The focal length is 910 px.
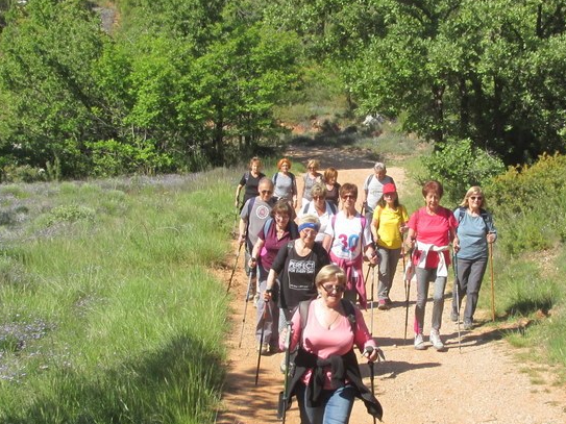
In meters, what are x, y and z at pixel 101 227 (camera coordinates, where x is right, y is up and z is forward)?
(-3.28, -0.27, 17.02)

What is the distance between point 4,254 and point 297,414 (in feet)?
24.3

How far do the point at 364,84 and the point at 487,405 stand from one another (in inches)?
444

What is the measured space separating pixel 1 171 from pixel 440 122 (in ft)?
49.5

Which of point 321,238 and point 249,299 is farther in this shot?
point 249,299

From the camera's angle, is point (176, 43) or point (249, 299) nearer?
point (249, 299)

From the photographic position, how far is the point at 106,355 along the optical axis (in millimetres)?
9260

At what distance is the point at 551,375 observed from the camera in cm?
908

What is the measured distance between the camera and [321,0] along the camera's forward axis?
19.3 meters

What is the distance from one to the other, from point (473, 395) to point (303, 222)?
2.99 metres

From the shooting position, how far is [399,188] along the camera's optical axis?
2358 centimetres

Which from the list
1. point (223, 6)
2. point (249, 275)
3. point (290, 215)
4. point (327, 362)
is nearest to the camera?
point (327, 362)

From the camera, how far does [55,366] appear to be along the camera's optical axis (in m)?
8.69

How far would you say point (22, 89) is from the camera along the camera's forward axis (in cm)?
2935

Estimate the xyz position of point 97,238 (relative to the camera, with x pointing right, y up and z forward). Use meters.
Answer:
(-3.11, -0.43, 15.82)

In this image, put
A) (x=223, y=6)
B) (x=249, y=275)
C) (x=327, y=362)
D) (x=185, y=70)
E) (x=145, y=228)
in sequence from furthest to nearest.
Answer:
(x=223, y=6), (x=185, y=70), (x=145, y=228), (x=249, y=275), (x=327, y=362)

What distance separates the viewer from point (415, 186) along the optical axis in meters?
23.0

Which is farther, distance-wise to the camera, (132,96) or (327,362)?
(132,96)

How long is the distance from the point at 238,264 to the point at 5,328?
237 inches

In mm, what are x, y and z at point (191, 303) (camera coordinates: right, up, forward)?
(-1095, -1104, 11209)

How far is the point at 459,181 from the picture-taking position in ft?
60.7

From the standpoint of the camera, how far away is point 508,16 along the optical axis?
55.7ft

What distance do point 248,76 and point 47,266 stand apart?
53.3 feet
